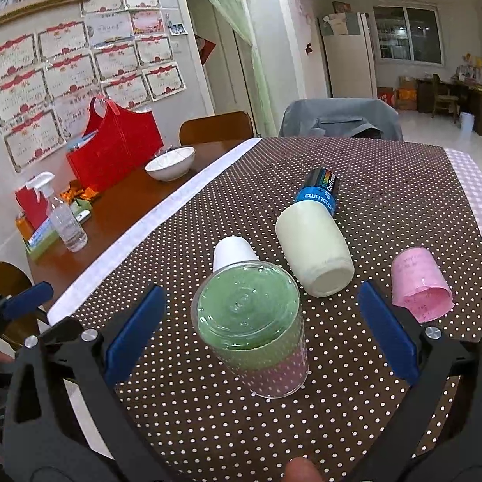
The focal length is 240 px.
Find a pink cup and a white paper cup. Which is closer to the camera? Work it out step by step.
Pink cup: at (421, 289), depth ~ 18.6 cm
White paper cup: at (230, 250), depth ~ 28.3 cm
Comparison: 18.6 < 28.3
Closer: pink cup
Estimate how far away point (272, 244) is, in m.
0.37
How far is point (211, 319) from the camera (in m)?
0.13
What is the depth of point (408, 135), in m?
2.55
